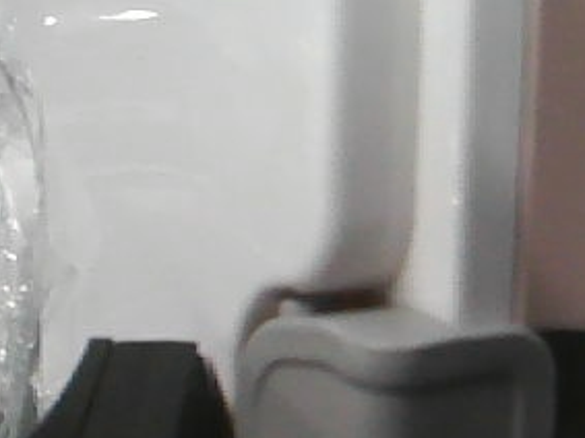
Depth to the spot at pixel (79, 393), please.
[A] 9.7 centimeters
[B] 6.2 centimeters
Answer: [A] 9.7 centimeters
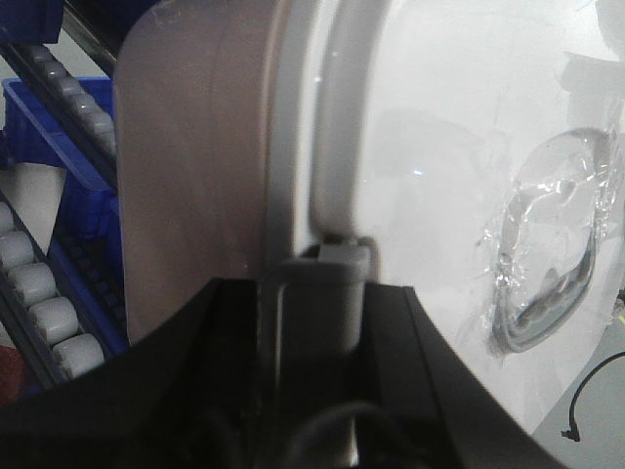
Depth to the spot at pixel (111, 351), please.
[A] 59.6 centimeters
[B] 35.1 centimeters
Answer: [B] 35.1 centimeters
